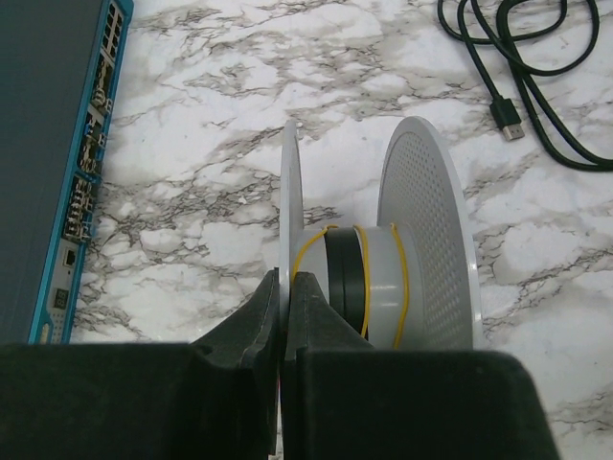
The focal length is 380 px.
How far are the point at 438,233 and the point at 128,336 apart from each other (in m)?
0.28

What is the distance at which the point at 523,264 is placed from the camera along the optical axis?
0.32 metres

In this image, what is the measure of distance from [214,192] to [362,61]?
20.5cm

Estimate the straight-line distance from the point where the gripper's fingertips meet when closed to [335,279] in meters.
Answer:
0.04

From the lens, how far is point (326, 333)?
0.280 feet

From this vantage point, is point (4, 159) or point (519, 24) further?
point (519, 24)

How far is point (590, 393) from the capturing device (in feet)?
0.94

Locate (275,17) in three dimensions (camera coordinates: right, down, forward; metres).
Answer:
(-0.037, -0.241, 0.414)

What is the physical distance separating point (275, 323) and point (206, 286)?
0.25 meters

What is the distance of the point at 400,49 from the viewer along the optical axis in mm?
391

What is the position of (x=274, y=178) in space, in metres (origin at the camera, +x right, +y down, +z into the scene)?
(-0.033, -0.053, 0.357)

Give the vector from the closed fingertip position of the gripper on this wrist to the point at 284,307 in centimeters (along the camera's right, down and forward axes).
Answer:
(0.0, 0.1, -4.5)

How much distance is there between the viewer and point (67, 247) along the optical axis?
0.33m

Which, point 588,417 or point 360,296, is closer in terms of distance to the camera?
point 360,296

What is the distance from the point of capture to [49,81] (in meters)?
0.35

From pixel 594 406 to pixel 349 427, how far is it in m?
0.35

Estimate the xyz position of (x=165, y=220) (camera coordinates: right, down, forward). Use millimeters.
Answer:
(-135, -13, 351)

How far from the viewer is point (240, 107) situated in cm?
38.2

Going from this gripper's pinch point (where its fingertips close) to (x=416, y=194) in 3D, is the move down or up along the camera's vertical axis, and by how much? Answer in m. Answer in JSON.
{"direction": "up", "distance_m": 0.038}

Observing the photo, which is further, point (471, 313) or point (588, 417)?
point (588, 417)

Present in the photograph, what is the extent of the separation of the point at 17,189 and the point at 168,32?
0.759 ft

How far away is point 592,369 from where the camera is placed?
0.29 meters

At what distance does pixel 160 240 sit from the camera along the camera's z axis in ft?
1.14

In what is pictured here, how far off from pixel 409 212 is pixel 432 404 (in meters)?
0.17

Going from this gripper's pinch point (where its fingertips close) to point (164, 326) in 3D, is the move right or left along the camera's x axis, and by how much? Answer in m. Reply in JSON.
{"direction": "left", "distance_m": 0.119}

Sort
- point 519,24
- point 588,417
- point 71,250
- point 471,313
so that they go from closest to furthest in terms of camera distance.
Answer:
point 471,313, point 588,417, point 71,250, point 519,24

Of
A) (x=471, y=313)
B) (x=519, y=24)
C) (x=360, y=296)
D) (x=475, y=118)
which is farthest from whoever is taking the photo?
(x=519, y=24)
